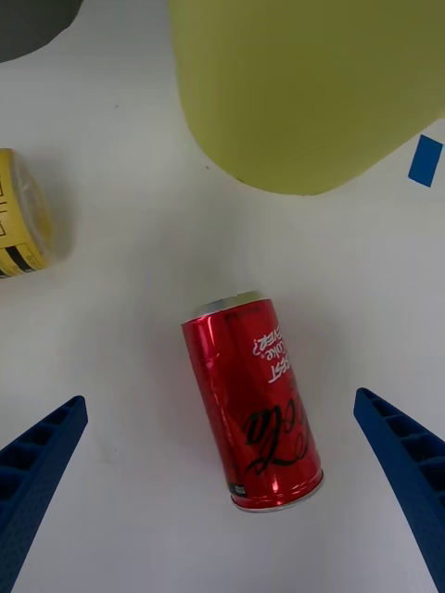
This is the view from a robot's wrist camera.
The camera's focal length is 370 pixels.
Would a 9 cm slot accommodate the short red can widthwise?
Yes.
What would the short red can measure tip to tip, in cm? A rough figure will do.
10 cm.
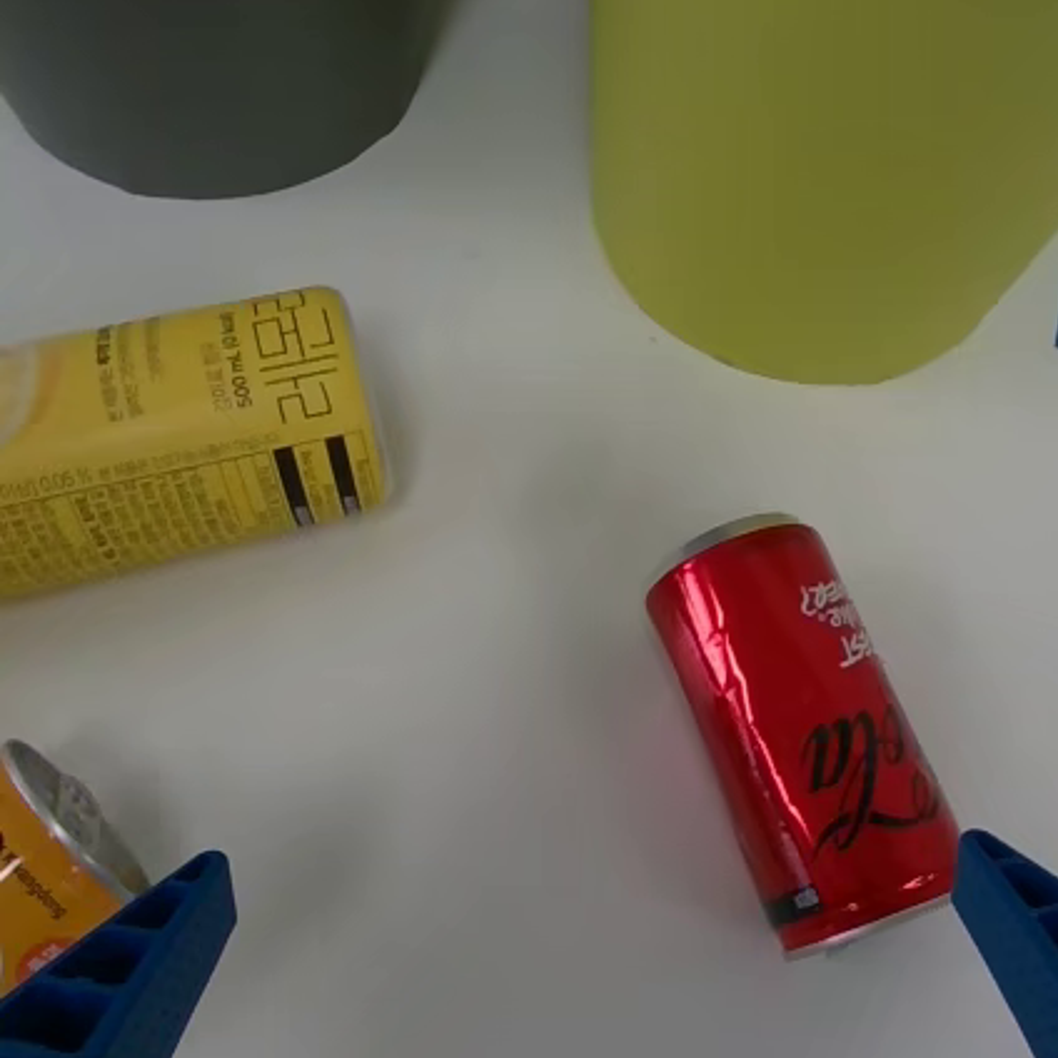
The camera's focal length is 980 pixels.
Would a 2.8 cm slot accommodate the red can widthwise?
No.
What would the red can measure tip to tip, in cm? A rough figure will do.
10 cm.
